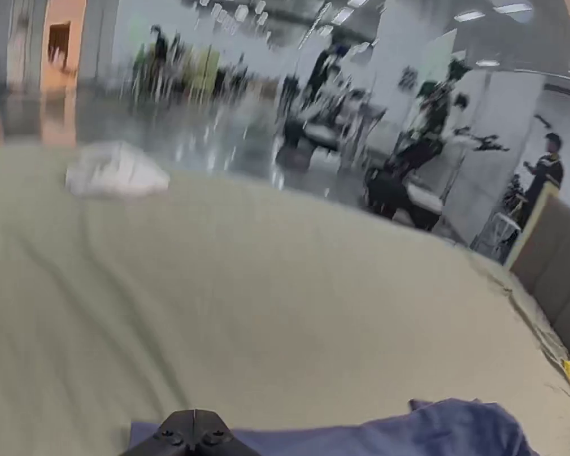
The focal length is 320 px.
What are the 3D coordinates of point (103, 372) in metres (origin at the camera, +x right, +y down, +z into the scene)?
(-0.181, 0.146, 0.263)

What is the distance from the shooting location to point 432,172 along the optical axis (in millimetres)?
3866

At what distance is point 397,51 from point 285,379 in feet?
19.977

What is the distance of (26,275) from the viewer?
334mm

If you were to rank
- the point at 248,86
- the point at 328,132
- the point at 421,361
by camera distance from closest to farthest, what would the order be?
the point at 421,361, the point at 328,132, the point at 248,86

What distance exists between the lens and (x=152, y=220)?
1.881 ft

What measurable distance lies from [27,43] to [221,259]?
24.699ft

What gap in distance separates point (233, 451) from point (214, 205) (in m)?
0.669

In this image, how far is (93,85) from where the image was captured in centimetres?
534.7

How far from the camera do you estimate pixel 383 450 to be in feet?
0.986

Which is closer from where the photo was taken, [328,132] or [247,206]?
[247,206]

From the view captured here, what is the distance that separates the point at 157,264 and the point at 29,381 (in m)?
0.265

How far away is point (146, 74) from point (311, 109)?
3559 mm

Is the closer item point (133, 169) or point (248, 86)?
point (133, 169)

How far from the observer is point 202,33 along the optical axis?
5470 mm

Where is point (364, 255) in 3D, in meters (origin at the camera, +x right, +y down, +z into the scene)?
(0.184, 0.059, 0.731)

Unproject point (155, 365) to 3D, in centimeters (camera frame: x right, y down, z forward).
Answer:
(-13.4, 14.6, 29.7)

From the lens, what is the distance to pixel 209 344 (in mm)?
353

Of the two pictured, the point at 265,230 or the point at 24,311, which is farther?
the point at 265,230

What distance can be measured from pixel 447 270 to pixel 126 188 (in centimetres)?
84.4

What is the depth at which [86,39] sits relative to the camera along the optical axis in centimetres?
494.1

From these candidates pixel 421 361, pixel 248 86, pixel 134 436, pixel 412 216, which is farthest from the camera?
pixel 248 86

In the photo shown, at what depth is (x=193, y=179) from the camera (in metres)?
0.827
